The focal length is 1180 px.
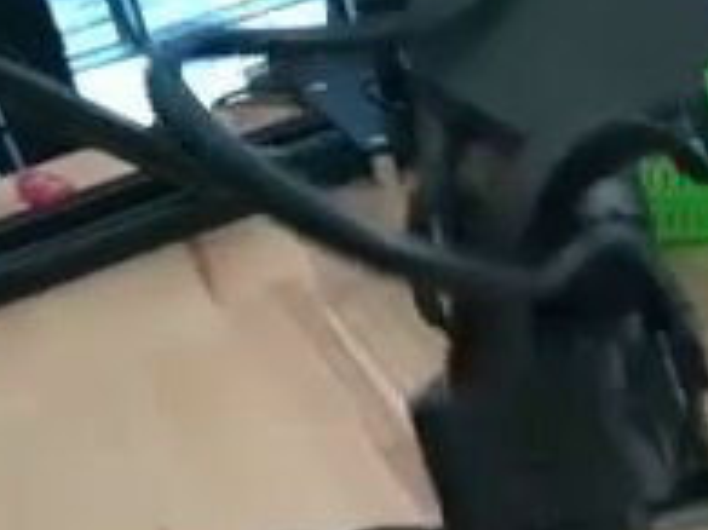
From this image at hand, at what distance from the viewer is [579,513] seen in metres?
0.236

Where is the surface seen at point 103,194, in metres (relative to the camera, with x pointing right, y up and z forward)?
(-0.146, 0.040, 0.721)

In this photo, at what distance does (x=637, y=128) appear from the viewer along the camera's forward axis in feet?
0.764

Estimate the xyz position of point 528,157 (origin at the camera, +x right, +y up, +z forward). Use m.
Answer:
(0.035, 0.021, 0.236)

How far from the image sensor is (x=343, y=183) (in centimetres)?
69.9

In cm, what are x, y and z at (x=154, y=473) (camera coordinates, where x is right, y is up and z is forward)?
(-8.3, -8.8, 49.9)

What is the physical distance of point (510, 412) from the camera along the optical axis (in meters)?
0.235

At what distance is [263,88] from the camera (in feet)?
2.746

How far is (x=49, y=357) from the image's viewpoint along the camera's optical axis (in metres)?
0.606

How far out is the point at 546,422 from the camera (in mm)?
234

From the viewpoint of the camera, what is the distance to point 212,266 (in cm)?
64.8

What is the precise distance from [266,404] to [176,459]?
0.153 feet

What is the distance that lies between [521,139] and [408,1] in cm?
3.6

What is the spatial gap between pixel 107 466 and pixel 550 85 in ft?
1.112

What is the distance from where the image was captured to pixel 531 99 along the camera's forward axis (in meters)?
0.230
